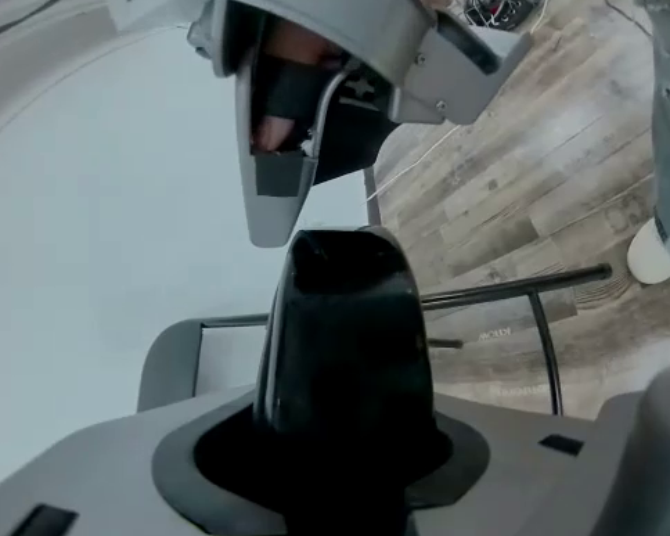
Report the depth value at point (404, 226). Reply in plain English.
87.7 centimeters or so.
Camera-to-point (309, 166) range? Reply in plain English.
Maybe 7.9 centimeters.
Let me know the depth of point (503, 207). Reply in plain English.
Estimated at 49.9 centimeters.
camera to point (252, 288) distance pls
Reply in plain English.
58.5 centimeters or so.
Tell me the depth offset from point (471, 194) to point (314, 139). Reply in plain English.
-52.9 centimeters.
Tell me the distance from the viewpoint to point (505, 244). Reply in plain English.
Roughly 47.2 centimeters.
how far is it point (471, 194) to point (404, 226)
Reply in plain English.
31.5 centimeters
